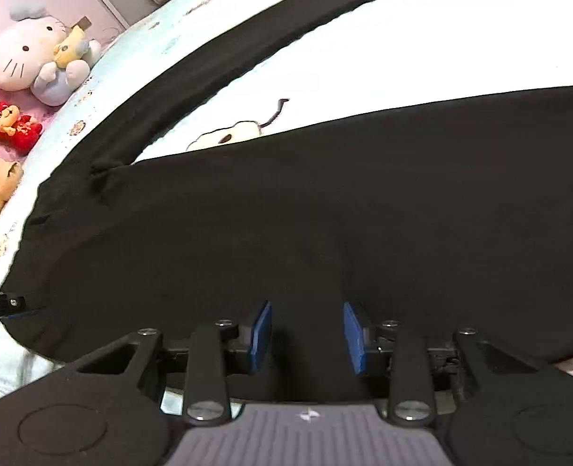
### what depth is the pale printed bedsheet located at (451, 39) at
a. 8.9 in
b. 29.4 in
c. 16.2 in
a.

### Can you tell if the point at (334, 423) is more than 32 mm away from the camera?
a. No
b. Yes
b.

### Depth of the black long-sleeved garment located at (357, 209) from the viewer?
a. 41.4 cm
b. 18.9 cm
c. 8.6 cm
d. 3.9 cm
b.

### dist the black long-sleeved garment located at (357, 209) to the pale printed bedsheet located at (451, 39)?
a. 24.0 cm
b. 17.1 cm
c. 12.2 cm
b.

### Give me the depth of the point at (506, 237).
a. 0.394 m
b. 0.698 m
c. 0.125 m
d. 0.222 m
c.

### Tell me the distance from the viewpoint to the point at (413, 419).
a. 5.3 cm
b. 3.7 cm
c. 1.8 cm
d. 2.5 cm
a.

